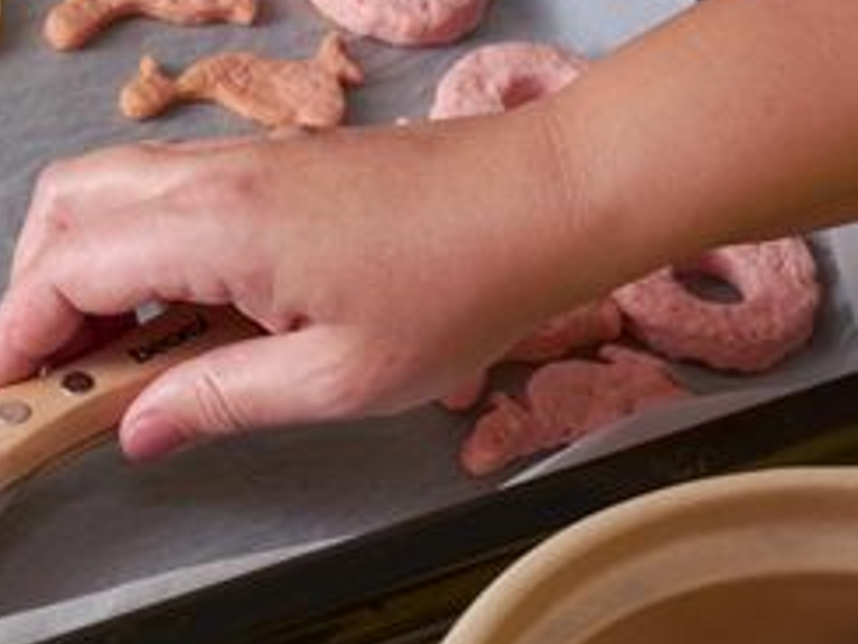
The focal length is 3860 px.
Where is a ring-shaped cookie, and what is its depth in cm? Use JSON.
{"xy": [730, 323], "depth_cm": 108.2}
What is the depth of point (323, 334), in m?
0.978
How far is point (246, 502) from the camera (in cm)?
104.5
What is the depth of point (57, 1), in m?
1.164
